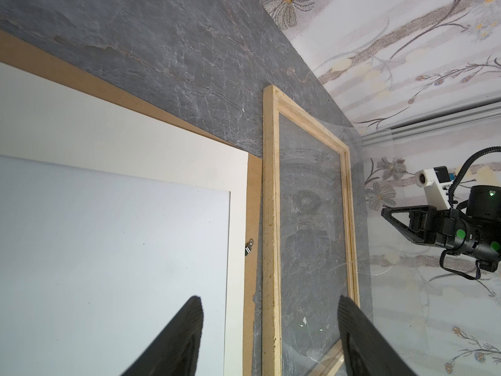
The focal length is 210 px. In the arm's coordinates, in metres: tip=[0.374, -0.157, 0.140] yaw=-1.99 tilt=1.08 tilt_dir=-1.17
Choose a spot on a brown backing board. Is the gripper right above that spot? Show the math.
Brown backing board: pixel (49, 64)
Going straight down, the gripper lands at: (146, 278)
Gap right in the image ≈ -0.078 m
Gap up in the image ≈ 0.133 m
Image right, in the arm's axes = (cos(yaw), sin(yaw)) = (cos(-1.99), sin(-1.99)) = (-0.407, -0.913)
Image up, in the arm's axes = (-sin(yaw), cos(yaw)) = (0.913, -0.407)
Move = gap right × image right + gap up × image up = -0.078 × (-0.407, -0.913) + 0.133 × (0.913, -0.407) = (0.153, 0.017) m
Goal = tip + move = (0.374, -0.157) + (0.153, 0.017) = (0.527, -0.140) m
Length of the move = √(0.153² + 0.017²) = 0.154 m
Lined up (within 0.02 m)? 0.154 ≥ 0.02, so no
